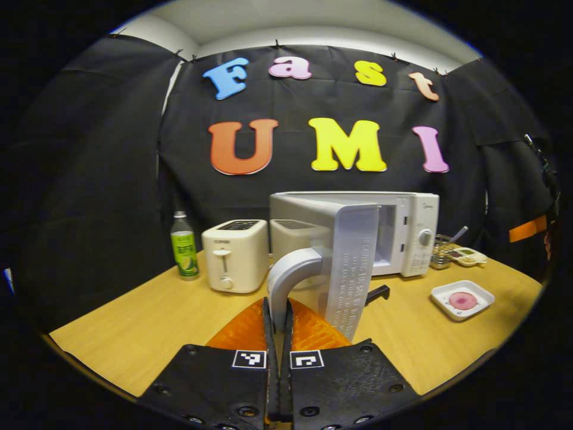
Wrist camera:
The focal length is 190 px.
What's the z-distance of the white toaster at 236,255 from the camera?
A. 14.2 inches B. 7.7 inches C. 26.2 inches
A. 14.2 inches
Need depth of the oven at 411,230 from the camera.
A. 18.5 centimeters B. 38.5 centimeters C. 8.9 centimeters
B. 38.5 centimeters
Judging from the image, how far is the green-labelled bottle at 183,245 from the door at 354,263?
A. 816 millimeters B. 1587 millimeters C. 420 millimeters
C. 420 millimeters
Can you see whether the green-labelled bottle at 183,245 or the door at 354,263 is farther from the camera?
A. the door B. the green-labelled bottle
B. the green-labelled bottle
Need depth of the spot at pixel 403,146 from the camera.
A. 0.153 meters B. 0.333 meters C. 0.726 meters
C. 0.726 meters
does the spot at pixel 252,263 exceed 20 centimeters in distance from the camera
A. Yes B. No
A. Yes
